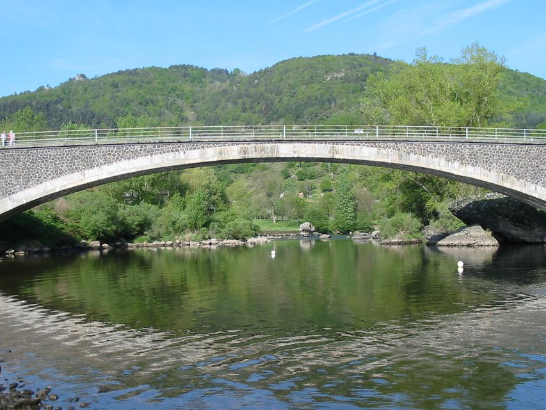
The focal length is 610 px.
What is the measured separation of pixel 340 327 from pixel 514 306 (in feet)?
16.9

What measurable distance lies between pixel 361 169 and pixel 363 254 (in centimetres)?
1708

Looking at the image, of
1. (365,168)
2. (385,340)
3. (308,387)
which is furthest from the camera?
(365,168)

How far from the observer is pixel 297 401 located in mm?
8041

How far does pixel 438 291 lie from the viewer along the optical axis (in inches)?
725

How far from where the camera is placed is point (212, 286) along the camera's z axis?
2059 centimetres

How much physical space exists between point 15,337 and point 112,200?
35853 millimetres

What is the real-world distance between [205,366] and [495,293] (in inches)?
426

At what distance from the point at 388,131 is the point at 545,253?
13.7m

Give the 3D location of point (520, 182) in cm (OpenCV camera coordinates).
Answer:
(1374, -122, 3408)

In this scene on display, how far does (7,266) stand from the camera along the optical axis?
91.7 ft

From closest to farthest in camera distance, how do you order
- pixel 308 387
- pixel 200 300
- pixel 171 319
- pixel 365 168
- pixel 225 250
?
pixel 308 387 < pixel 171 319 < pixel 200 300 < pixel 225 250 < pixel 365 168

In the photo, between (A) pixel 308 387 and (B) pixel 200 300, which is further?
(B) pixel 200 300

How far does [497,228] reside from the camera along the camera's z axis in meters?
41.9

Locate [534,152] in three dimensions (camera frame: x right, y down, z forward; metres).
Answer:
(14.63, -2.91, 34.38)

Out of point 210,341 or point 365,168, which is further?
point 365,168

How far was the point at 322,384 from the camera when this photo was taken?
8781 millimetres

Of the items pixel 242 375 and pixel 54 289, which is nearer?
pixel 242 375

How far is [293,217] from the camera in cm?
7965

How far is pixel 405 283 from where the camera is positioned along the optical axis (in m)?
20.3

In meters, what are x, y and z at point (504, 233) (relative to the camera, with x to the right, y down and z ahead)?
(15.75, 1.95, 41.79)

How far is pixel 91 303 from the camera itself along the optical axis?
16855 millimetres

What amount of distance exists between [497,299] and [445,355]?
6984 mm
